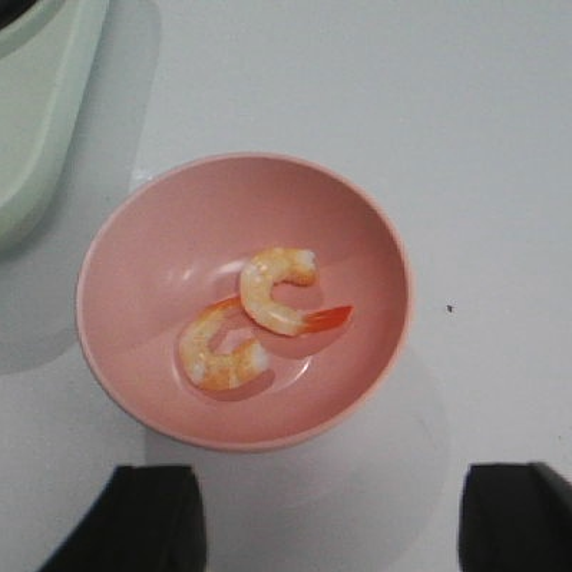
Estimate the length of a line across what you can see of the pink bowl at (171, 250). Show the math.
True size: about 13.3 cm
Edge pixels: (76, 302), (410, 302)
Apparent size = 410 - 76 = 334 px
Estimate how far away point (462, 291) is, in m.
0.350
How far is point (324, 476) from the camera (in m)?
0.309
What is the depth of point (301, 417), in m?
0.296
